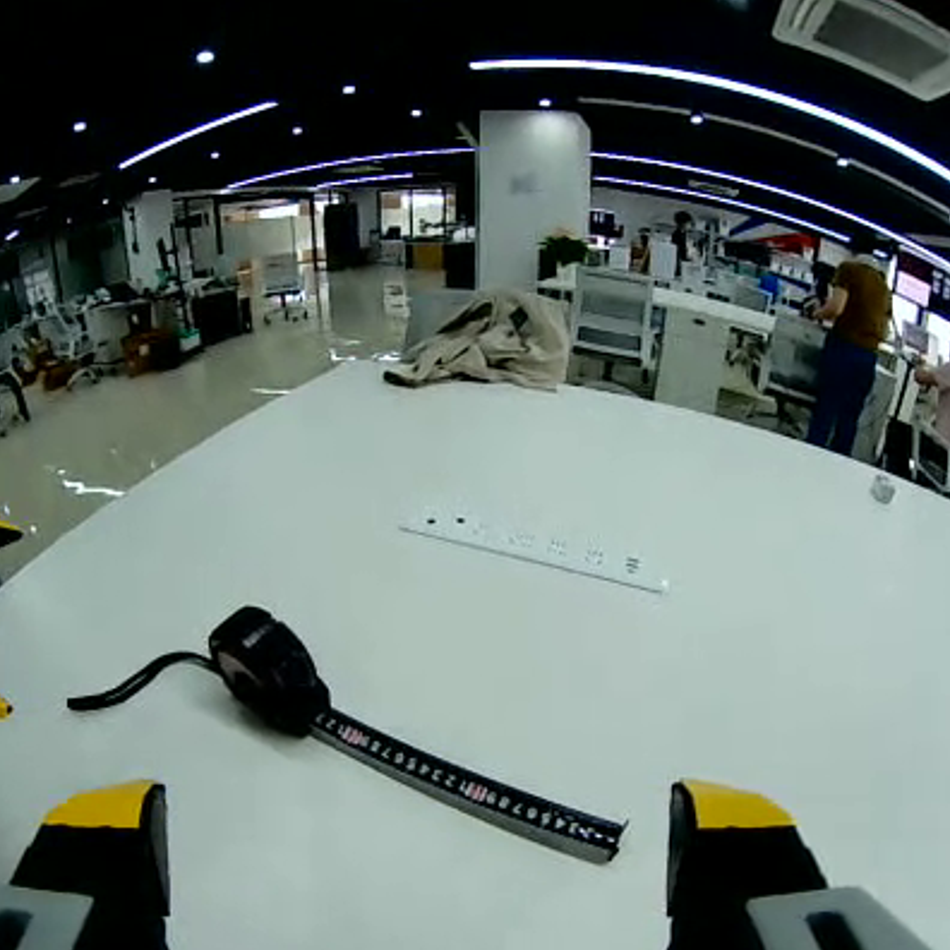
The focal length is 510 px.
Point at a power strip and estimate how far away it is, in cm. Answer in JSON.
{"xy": [464, 528], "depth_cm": 57.2}
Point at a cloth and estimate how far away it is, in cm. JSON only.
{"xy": [504, 337], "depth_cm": 105.8}
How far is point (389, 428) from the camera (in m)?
0.813
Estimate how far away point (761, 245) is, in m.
4.404
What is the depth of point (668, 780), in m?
0.313
